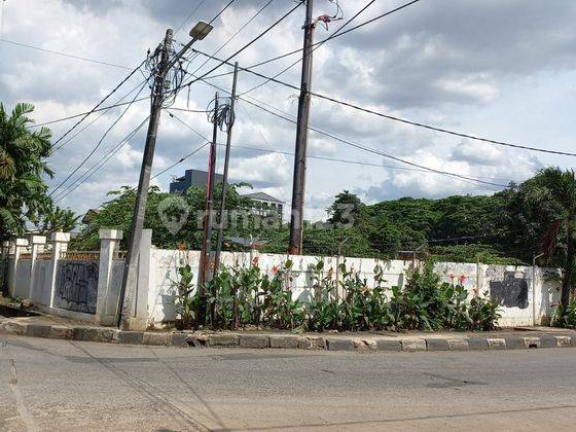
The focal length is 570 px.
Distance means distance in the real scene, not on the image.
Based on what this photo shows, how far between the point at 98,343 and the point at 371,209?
6151 cm

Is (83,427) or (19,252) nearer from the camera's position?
(83,427)

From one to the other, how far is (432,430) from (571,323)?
13.3 metres

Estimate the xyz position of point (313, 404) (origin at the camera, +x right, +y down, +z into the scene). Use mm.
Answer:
(283, 2139, 6483)

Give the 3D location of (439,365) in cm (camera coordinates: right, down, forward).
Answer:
(266, 264, 1020)

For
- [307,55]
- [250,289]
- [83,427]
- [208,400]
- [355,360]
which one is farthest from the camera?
[307,55]

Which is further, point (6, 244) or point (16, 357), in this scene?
point (6, 244)

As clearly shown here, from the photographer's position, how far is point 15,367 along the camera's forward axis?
785cm

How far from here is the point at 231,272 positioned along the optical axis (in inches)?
504

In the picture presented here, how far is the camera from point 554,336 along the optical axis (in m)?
14.6

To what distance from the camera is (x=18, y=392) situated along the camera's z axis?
6303 millimetres

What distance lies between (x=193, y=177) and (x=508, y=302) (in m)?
21.3

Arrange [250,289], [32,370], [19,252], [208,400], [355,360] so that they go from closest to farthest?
[208,400] → [32,370] → [355,360] → [250,289] → [19,252]

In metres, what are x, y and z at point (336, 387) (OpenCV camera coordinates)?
(0.65, 2.28, 7.65)

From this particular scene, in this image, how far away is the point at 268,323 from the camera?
12762mm

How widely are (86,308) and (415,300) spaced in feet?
25.8

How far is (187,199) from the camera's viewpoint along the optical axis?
21.4 meters

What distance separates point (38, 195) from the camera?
19921 millimetres

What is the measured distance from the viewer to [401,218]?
64.2m

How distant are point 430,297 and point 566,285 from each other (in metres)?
5.50

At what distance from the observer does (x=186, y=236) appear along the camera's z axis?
2113cm

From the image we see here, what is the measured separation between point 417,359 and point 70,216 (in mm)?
23164

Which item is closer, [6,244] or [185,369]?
[185,369]
